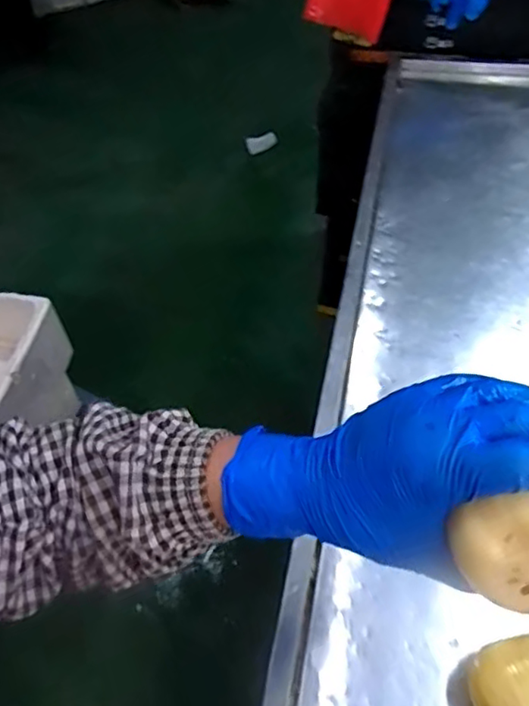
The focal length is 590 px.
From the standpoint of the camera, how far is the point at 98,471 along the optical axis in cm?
34.1

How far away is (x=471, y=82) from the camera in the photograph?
1013 millimetres

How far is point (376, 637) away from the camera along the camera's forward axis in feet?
1.807

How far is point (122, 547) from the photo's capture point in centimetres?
36.0

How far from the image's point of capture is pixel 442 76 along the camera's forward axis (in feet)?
3.338

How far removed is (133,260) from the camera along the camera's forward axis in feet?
6.485

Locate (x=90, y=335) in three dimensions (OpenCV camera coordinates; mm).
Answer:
(-612, -65, 2028)

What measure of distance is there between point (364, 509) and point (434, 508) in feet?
0.114

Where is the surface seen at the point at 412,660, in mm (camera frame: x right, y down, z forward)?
(123, 258, 542)

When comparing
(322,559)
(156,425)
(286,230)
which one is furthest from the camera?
(286,230)

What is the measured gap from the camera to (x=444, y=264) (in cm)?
79.4

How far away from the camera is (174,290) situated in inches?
78.79

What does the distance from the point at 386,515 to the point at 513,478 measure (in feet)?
0.211

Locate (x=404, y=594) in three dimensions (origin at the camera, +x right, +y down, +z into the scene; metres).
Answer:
(0.123, 0.214, 0.567)

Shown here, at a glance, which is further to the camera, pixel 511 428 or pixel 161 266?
pixel 161 266

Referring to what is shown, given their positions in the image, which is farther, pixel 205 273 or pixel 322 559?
pixel 205 273

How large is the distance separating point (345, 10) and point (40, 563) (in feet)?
3.461

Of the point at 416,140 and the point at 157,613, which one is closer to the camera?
the point at 416,140

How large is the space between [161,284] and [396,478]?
69.40 inches

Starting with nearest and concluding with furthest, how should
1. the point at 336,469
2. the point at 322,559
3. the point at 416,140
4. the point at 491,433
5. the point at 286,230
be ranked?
the point at 491,433, the point at 336,469, the point at 322,559, the point at 416,140, the point at 286,230

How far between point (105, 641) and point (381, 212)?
103.8 cm

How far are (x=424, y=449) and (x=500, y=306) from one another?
0.522m

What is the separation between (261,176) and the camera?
2.216m
